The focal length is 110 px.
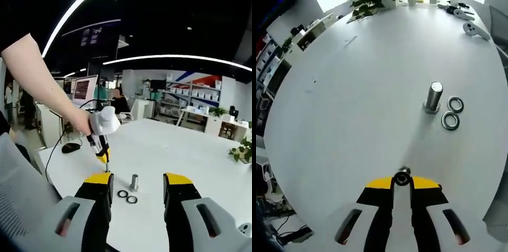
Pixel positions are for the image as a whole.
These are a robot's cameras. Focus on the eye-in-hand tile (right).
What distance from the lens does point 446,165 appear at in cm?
15.5

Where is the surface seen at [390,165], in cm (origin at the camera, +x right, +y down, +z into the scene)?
(1.3, 6.7, 18.3)

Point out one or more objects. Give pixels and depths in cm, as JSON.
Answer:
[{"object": "washer", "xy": [402, 177], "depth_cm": 10.9}, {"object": "threaded stud", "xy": [433, 97], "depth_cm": 14.1}]

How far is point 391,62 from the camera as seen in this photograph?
0.803ft

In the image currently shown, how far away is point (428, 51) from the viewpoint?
227 mm

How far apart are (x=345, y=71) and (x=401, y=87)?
18.1cm

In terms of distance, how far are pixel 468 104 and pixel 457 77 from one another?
0.07 meters

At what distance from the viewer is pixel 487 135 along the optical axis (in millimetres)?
141

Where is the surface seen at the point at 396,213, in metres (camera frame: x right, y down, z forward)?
(0.019, 0.162, 0.157)

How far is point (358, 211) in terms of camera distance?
5.9 centimetres

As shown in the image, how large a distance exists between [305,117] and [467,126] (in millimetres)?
419

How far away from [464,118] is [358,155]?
21.4 cm

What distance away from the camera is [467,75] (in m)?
0.18

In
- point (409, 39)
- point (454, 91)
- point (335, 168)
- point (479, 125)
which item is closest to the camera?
point (479, 125)

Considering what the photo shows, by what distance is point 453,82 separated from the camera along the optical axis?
0.615 ft

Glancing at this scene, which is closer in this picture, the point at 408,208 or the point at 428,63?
the point at 408,208

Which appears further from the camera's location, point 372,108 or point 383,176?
point 372,108

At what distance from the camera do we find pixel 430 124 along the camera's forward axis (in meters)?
0.18
